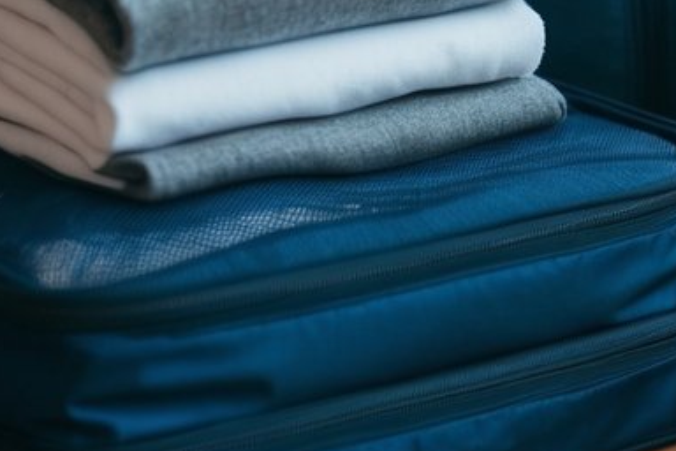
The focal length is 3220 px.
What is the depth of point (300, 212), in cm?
128.9
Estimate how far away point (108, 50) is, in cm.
125.9
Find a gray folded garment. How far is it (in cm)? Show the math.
Position in the image: (345, 138)
Edges: (101, 180), (564, 99)
Apparent span = sqrt((564 - 101)**2 + (180 - 99)**2) = 470 px
Actual span ~ 19.3 cm
Depth = focal length * actual span / apparent span = 3220 * 19.3 / 470 = 132.2 cm
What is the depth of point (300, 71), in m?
1.309
